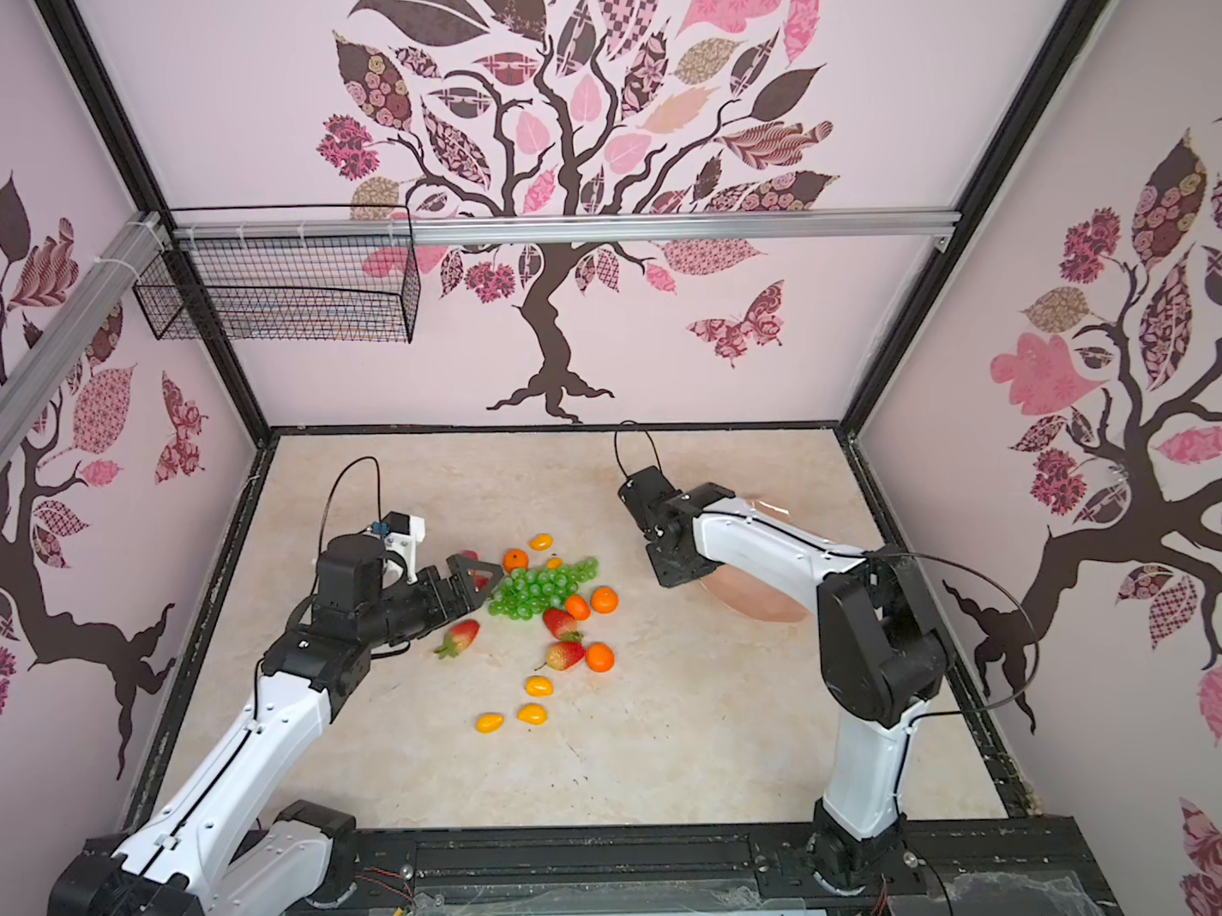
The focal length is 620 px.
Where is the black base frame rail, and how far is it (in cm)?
(987, 887), 74.5 cm
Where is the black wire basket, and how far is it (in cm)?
(249, 271), 95.6 cm
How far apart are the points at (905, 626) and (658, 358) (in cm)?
73.7
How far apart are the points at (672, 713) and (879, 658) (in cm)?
42.6
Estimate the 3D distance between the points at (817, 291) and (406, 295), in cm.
70.8
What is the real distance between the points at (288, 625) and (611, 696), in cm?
48.6
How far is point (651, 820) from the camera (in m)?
0.798
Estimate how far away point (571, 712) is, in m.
0.881
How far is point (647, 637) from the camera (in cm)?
95.4
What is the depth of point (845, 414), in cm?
126.1
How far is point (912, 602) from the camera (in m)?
0.527
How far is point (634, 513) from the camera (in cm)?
80.9
